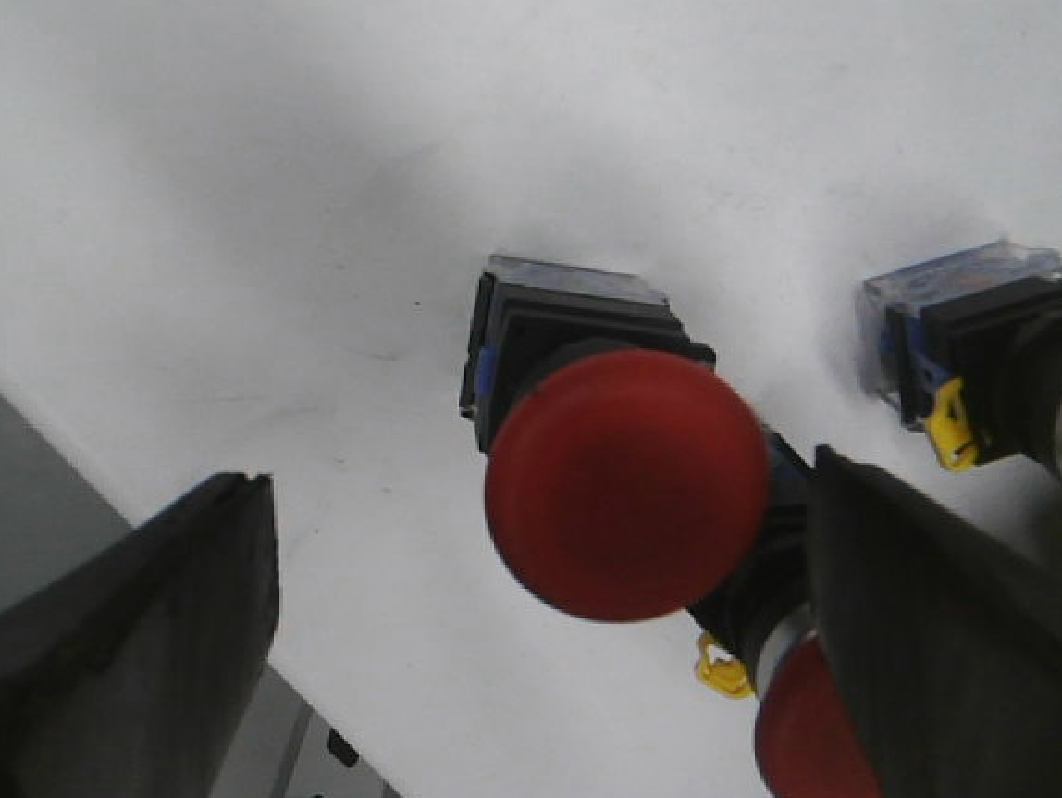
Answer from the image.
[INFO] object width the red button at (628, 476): 3.8 centimetres
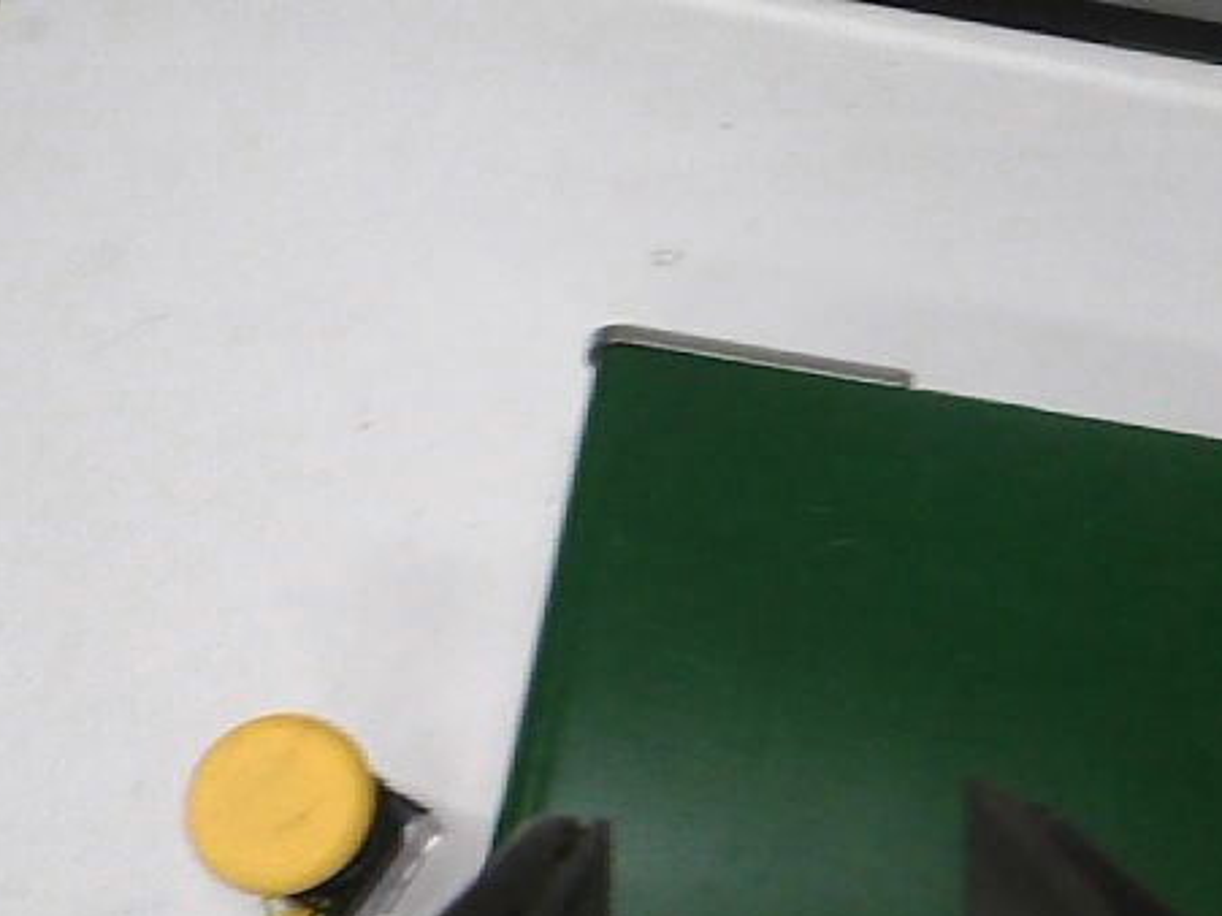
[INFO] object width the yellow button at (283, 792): 3.8 centimetres
